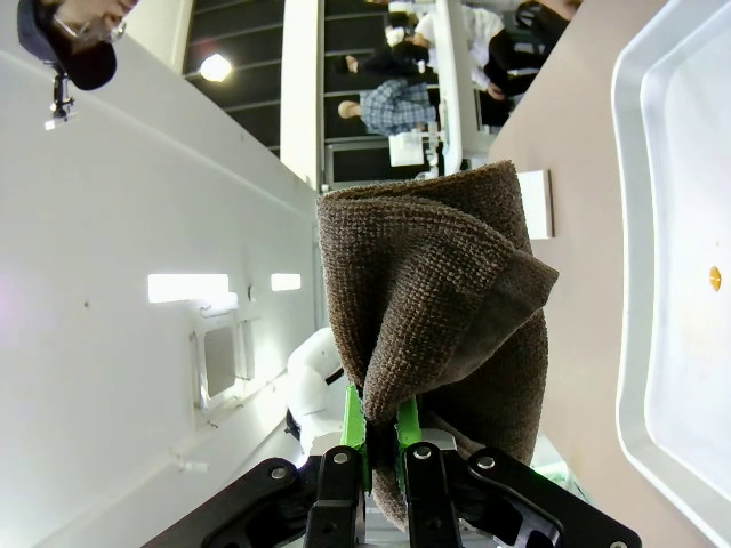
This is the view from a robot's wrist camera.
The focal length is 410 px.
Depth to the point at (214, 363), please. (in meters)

3.026m

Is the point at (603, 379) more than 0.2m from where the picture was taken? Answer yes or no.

yes

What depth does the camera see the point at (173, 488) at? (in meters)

2.249m

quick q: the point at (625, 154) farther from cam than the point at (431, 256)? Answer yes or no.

yes

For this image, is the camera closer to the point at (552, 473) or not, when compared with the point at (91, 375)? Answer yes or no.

yes

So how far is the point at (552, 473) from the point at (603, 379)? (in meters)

0.504m

